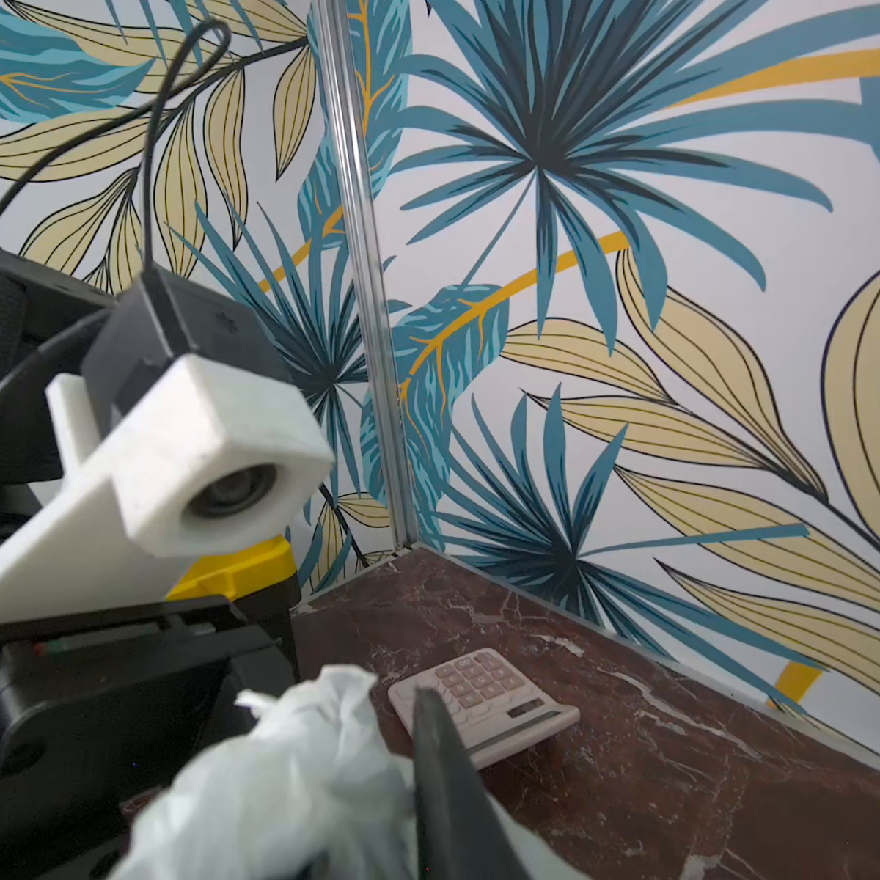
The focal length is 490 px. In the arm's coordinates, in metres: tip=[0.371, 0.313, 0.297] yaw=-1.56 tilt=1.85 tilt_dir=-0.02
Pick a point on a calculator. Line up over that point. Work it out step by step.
Calculator: pixel (483, 705)
Going straight down, the gripper lands at: (370, 715)
Offset right in the picture ≈ 0.071 m
Offset up in the picture ≈ 0.298 m
Picture right, in the arm's axes = (cos(yaw), sin(yaw)) = (cos(-1.56), sin(-1.56)) = (0.011, -1.000)
Picture up, in the arm's axes = (-sin(yaw), cos(yaw)) = (1.000, 0.011)
Move = offset right × picture right + offset up × picture up = 0.071 × (0.011, -1.000) + 0.298 × (1.000, 0.011) = (0.299, -0.068) m
New position = tip + move = (0.371, 0.313) + (0.299, -0.068) = (0.670, 0.245) m
Length of the move = √(0.299² + (-0.068)²) = 0.307 m
Lined up before moving (within 0.02 m)? 0.307 ≥ 0.02, so no
